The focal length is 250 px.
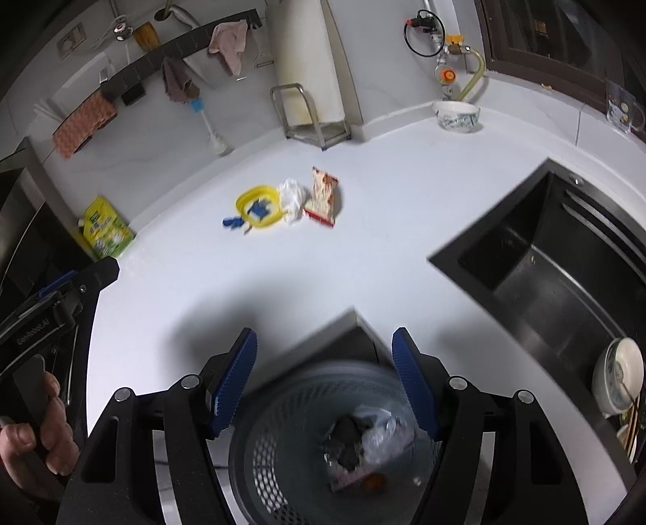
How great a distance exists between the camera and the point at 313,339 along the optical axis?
24.2cm

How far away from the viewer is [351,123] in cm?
48.5

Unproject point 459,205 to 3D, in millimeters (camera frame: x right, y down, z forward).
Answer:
(184, -97, 294)

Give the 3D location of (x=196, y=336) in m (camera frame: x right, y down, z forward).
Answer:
(-0.158, 0.074, 0.271)

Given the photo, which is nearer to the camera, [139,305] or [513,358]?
[513,358]

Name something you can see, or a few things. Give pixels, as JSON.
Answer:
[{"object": "black sink", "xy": [565, 275]}, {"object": "clear plastic bag", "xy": [379, 432]}]

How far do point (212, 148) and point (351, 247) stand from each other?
1.728 feet

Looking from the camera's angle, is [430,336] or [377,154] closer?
[430,336]

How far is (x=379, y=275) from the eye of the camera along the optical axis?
0.848 ft

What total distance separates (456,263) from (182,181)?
678 millimetres

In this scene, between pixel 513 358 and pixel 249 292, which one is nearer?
pixel 513 358

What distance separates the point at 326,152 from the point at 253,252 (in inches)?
12.12

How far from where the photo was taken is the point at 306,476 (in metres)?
0.33

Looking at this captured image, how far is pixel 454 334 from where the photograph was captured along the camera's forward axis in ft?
0.64

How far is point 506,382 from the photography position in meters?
0.15

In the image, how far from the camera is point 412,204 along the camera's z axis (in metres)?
0.32

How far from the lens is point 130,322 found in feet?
1.07

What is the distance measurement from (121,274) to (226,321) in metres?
0.41
